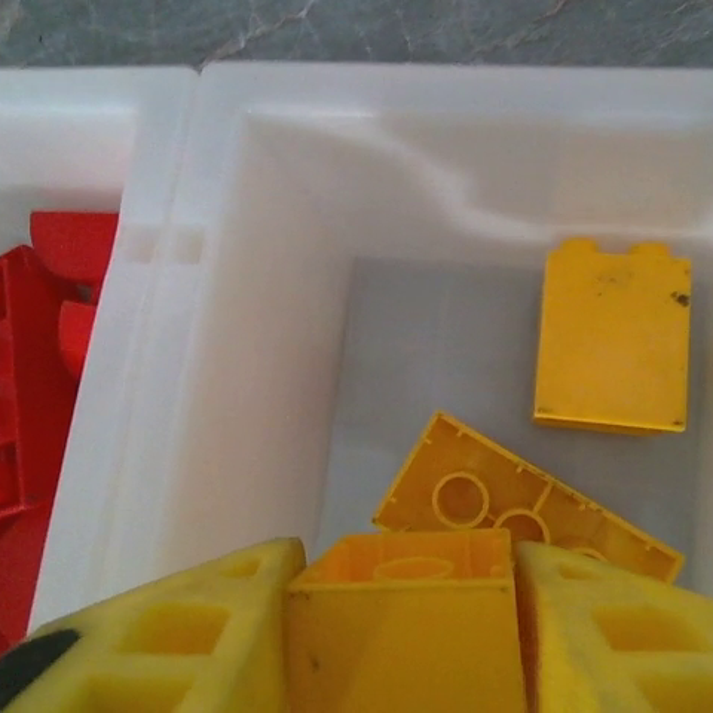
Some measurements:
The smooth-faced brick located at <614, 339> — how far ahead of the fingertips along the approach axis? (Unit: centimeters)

4.7 centimeters or so.

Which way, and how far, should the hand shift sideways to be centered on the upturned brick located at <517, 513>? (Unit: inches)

0.9 inches right or so.

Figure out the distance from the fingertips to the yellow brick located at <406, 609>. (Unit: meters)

I'd put it at 0.022 meters.

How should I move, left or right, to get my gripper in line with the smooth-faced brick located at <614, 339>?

Right, I think.

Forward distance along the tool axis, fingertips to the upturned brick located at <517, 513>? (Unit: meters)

The upturned brick located at <517, 513>: 0.035 meters.

